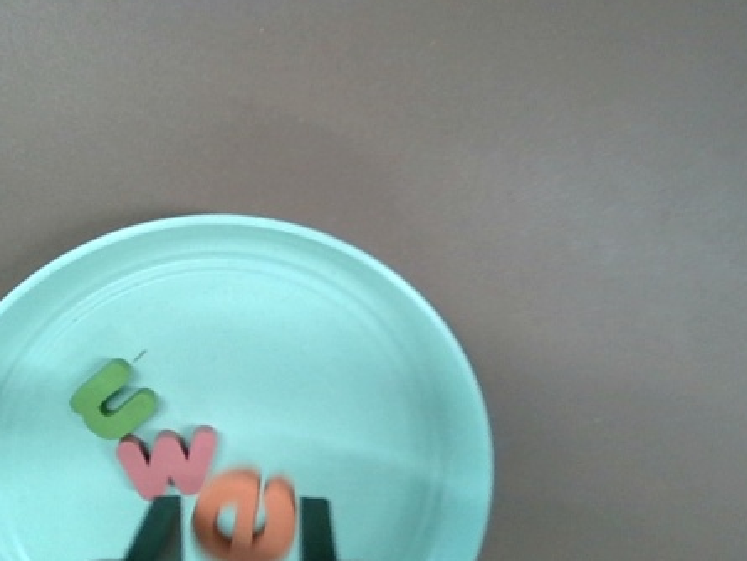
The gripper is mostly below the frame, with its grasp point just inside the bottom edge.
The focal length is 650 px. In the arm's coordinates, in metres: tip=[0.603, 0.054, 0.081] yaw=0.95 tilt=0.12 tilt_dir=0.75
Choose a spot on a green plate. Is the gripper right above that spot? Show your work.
Green plate: at (299, 318)
Going straight down, the gripper lands at: (243, 538)
Offset right in the picture ≈ 0.026 m
Offset up in the picture ≈ 0.042 m
Picture right, in the arm's axes = (cos(yaw), sin(yaw)) = (cos(0.95), sin(0.95)) = (0.582, 0.813)
Picture up, in the arm's axes = (-sin(yaw), cos(yaw)) = (-0.813, 0.582)
Move = offset right * picture right + offset up * picture up = 0.026 * (0.582, 0.813) + 0.042 * (-0.813, 0.582) = (-0.019, 0.046) m
Target = tip + move = (0.603, 0.054) + (-0.019, 0.046) = (0.584, 0.100) m
Distance to move = sqrt((-0.019)^2 + 0.046^2) = 0.050 m
Lined up (within 0.02 m)? 0.050 >= 0.02, so no
